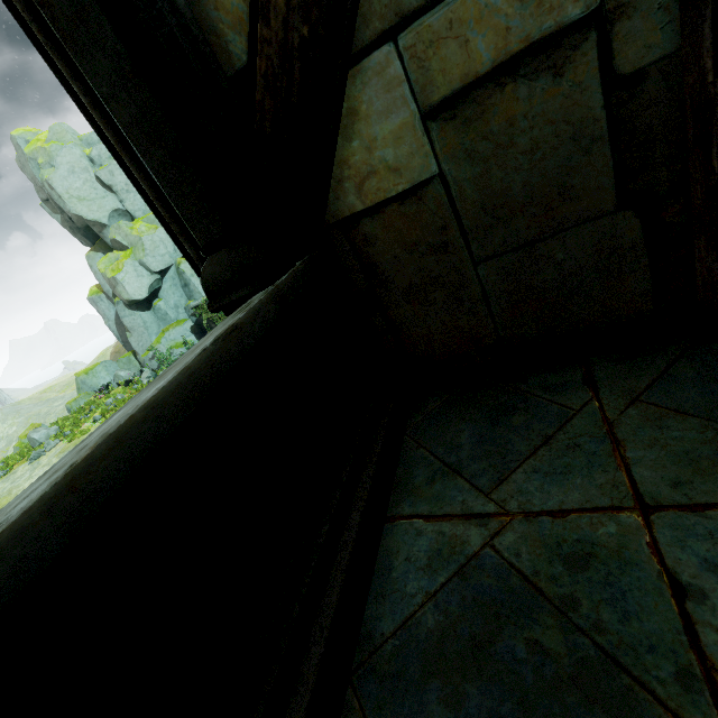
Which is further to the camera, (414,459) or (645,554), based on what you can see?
(414,459)

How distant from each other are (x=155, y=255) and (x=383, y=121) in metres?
31.2

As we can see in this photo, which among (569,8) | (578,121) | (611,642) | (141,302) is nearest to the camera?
(611,642)

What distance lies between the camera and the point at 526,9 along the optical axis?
1046 mm

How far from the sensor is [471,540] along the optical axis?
107 cm

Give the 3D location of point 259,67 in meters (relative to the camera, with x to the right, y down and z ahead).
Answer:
(-0.35, -1.04, 1.28)

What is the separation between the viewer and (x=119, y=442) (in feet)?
2.33

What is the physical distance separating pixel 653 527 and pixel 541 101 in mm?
1279

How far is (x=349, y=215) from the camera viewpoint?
1517 mm

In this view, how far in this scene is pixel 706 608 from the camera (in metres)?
0.73

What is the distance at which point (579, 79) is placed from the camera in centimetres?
110

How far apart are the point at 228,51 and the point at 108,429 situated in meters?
1.33

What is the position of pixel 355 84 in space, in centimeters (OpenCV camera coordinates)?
(-1, -96, 126)

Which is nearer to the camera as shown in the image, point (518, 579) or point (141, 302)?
point (518, 579)

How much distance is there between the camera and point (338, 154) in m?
1.39

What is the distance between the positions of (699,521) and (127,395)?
92.9 feet

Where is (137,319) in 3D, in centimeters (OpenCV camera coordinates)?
(-1714, -308, 2777)

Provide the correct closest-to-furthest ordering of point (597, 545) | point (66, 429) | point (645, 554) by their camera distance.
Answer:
point (645, 554) → point (597, 545) → point (66, 429)

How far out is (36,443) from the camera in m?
23.1

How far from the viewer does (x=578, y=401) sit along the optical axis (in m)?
1.31

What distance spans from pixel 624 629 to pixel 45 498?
45.4 inches

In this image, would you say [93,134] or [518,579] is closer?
[518,579]

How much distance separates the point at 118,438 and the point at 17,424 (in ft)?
247
